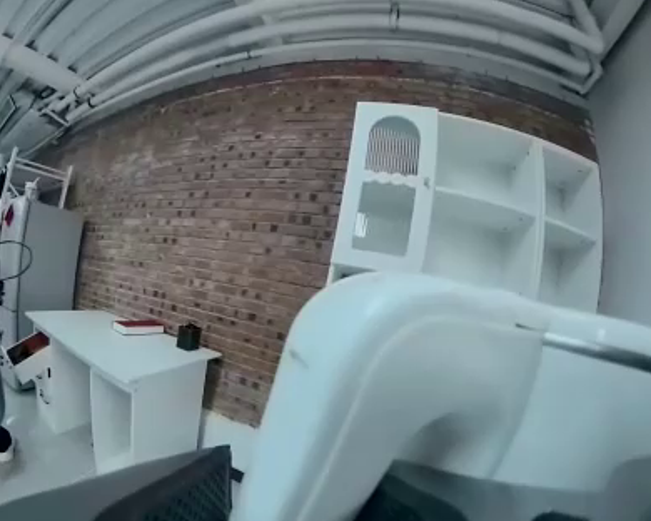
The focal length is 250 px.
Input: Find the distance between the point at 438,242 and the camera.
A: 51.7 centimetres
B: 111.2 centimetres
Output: B
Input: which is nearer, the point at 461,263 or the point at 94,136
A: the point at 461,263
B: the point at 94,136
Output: A
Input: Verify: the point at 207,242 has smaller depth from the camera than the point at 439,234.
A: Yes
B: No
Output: B
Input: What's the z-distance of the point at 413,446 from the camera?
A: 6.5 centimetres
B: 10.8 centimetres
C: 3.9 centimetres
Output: A
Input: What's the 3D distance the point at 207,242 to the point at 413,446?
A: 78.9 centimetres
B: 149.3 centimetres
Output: B
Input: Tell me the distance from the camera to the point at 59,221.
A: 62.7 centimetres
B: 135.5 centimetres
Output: B
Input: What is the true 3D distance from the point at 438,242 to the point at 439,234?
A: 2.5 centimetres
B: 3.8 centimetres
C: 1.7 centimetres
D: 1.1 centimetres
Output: B
